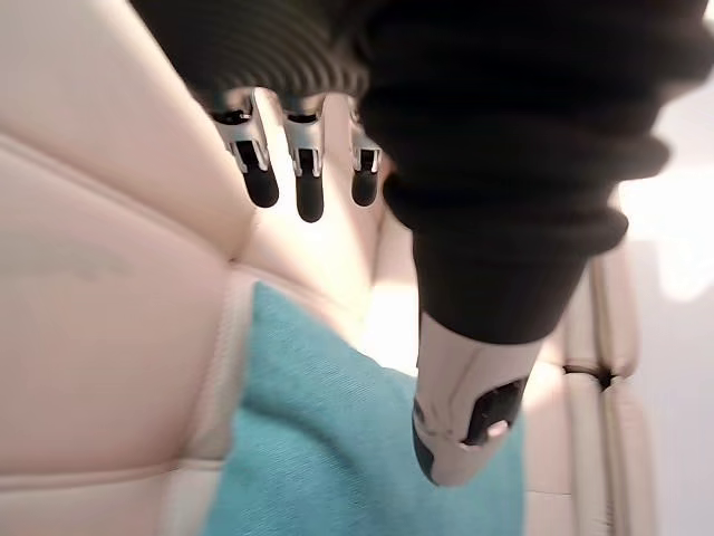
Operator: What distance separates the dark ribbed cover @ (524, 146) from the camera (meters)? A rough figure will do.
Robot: 0.05 meters
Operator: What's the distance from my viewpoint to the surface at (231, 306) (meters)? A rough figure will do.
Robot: 0.32 meters
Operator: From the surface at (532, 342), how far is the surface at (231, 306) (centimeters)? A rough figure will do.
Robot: 30 centimeters
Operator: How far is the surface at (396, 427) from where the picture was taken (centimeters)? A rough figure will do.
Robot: 29 centimeters
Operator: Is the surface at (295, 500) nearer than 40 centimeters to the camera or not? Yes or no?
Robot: Yes
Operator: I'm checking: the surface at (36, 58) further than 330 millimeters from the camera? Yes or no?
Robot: No
